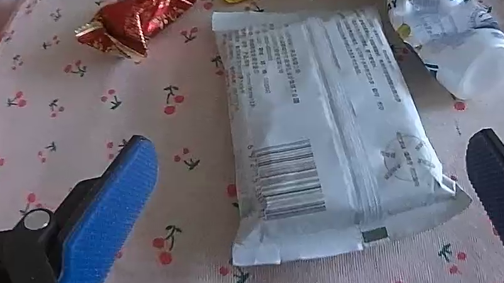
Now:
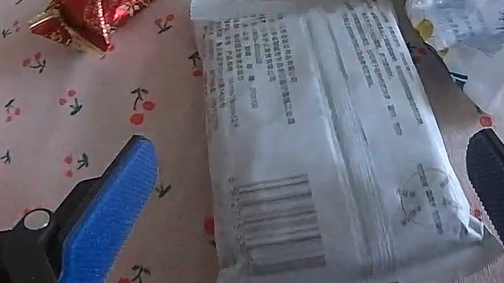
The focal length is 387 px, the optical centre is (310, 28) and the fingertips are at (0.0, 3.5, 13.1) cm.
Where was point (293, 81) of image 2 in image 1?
[297, 72]
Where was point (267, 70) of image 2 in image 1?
[276, 65]
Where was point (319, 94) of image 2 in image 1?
[318, 80]
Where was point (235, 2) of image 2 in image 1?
[248, 15]
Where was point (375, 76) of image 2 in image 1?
[362, 67]
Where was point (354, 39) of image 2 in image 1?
[345, 40]
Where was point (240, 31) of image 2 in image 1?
[254, 37]
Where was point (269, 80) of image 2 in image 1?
[278, 72]
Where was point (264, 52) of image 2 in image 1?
[274, 52]
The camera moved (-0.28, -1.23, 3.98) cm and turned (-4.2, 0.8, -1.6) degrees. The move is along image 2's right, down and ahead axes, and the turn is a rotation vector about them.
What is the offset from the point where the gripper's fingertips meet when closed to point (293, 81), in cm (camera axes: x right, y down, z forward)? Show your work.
In image 1: (297, 72)
Lens distortion: small
Corrected for the turn = (297, 72) rotated by (4.2, -0.8, 1.6) degrees = (291, 43)
Disparity in y = 43 - 81 = -38 px
Pixels from centre = 43 - 28 = 15 px
Depth = (focal length × move down - pixels from centre × move ahead) / disparity = (387 × (-1.23) - 15 × 3.98) / (-38) = (-476.01 - 59.7) / (-38) = -535.71 / (-38) = 14.1 cm
Right of the camera = (x - centre x) × depth / focal length = (293 - 310) × 14.1 / 387 = -0.6 cm
Down from the camera = (y - centre y) × depth / focal length = (81 - 28) × 14.1 / 387 = 1.9 cm
Offset = (right, down, depth) - fingertips = (-0.6, 1.9, 14.1) - (0.0, 3.5, 13.1) = (-0.6, -1.6, 1.0) cm
Is that point where the fingertips would close? maybe
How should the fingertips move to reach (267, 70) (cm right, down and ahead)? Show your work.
In image 1: (276, 65)
Lens distortion: small
Corrected for the turn = (276, 65) rotated by (4.2, -0.8, 1.6) degrees = (270, 36)
Disparity in y = 36 - 70 = -34 px
Pixels from centre = 36 - 28 = 8 px
Depth = (focal length × move down - pixels from centre × move ahead) / disparity = (387 × (-1.23) - 8 × 3.98) / (-34) = (-476.01 - 31.84) / (-34) = -507.85 / (-34) = 14.9 cm
Right of the camera = (x - centre x) × depth / focal length = (267 - 310) × 14.9 / 387 = -1.7 cm
Down from the camera = (y - centre y) × depth / focal length = (70 - 28) × 14.9 / 387 = 1.6 cm
Offset = (right, down, depth) - fingertips = (-1.7, 1.6, 14.9) - (0.0, 3.5, 13.1) = (-1.7, -1.9, 1.8) cm
Is that point where the fingertips would close? no
